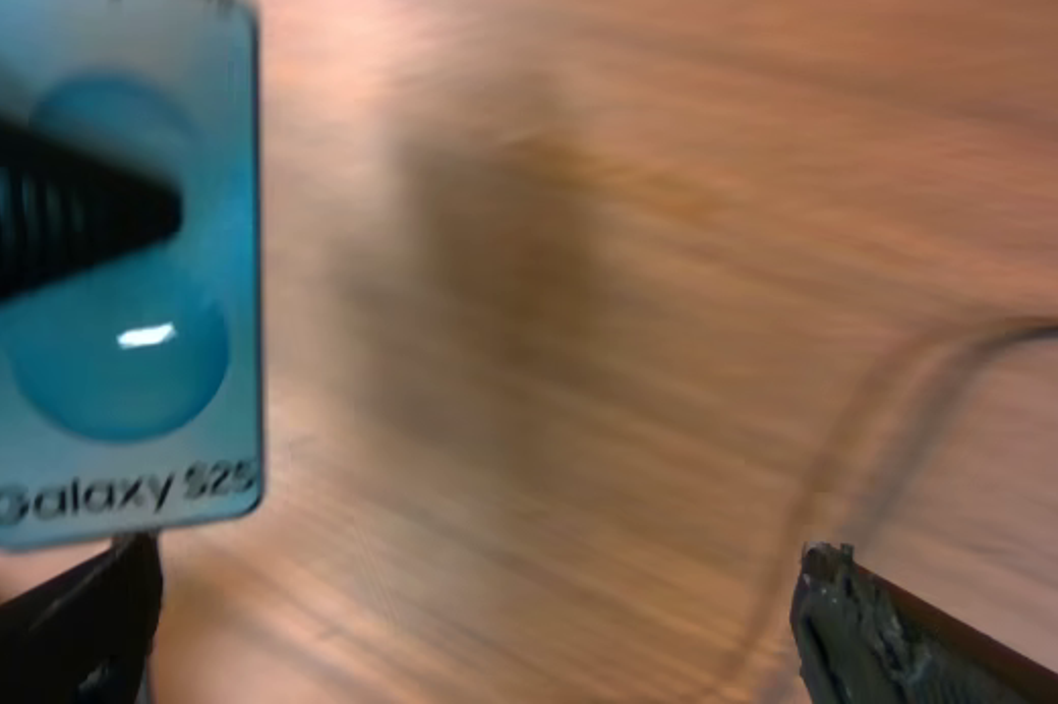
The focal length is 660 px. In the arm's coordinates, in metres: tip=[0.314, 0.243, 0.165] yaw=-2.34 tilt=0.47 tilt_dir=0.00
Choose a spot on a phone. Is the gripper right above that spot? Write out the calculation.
Phone: pixel (102, 55)
Going straight down, the gripper lands at: (630, 384)
Gap right in the picture ≈ -0.107 m
Gap up in the picture ≈ 0.094 m
Picture right, in the arm's axes = (cos(yaw), sin(yaw)) = (cos(-2.34), sin(-2.34)) = (-0.696, -0.718)
Picture up, in the arm's axes = (-sin(yaw), cos(yaw)) = (0.718, -0.696)
Move = gap right × picture right + gap up × picture up = -0.107 × (-0.696, -0.718) + 0.094 × (0.718, -0.696) = (0.142, 0.011) m
New position = tip + move = (0.314, 0.243) + (0.142, 0.011) = (0.456, 0.254) m
Length of the move = √(0.142² + 0.011²) = 0.142 m
Lined up (within 0.02 m)? 0.142 ≥ 0.02, so no
